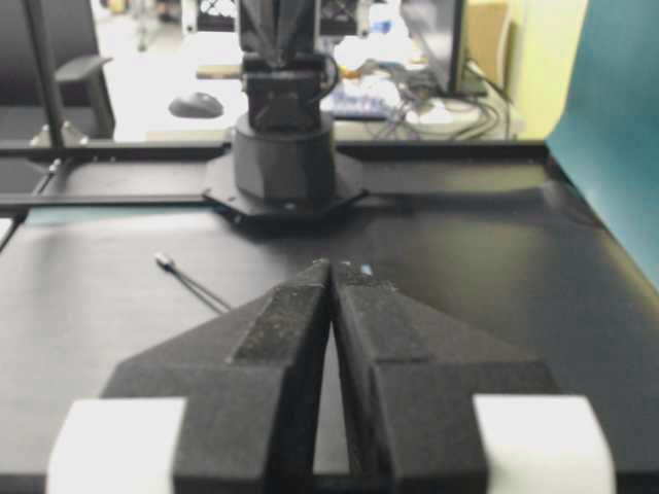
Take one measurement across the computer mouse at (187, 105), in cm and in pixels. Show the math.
Physical span: about 9.0 cm
Endpoints: (170, 105), (221, 105)
Span in pixels = 221 - 170 = 51 px
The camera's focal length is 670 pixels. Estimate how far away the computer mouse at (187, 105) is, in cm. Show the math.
Depth = focal length * physical span / span in pixels = 670 * 9.0 / 51 = 118.2 cm
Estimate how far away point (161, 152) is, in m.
0.874
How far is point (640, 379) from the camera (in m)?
0.511
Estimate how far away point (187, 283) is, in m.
0.624
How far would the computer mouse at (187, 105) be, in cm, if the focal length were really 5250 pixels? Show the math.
Depth = focal length * physical span / span in pixels = 5250 * 9.0 / 51 = 926.5 cm
